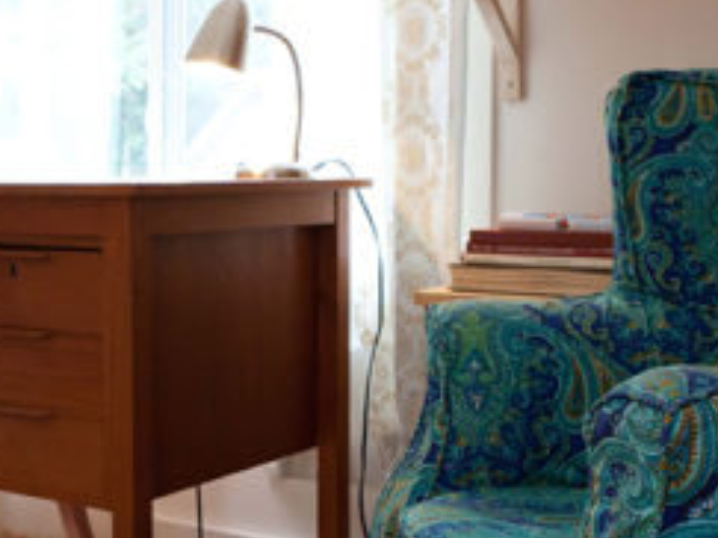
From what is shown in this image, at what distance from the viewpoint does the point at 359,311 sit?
8.32 ft

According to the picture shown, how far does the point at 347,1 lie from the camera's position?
2.49 meters

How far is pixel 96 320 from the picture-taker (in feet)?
6.43

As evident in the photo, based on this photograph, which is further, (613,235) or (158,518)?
(158,518)

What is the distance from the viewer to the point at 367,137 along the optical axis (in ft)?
8.29

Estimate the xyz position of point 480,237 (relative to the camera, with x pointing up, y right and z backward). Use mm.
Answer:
(49, 185, -2131)

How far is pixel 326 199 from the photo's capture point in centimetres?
239

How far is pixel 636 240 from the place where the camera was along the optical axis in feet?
5.62

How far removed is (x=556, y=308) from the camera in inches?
68.0

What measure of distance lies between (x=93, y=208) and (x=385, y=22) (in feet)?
2.45

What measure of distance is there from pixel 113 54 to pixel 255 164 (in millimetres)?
551

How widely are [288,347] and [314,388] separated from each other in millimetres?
115

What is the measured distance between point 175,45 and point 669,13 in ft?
3.60

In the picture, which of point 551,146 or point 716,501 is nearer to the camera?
point 716,501

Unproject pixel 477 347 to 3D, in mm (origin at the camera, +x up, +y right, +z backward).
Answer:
(-93, 142, -1687)

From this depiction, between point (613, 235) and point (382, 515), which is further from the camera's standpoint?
point (613, 235)

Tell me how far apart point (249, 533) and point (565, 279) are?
3.27 ft

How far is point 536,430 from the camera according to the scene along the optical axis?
1691 millimetres

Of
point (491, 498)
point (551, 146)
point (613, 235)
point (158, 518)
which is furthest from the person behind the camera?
point (158, 518)

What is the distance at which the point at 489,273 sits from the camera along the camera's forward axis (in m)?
2.09

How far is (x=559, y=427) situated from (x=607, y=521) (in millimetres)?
547

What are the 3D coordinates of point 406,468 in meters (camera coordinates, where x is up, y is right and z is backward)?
(-0.24, 0.06, -1.69)

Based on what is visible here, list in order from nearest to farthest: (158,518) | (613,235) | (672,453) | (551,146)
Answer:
1. (672,453)
2. (613,235)
3. (551,146)
4. (158,518)
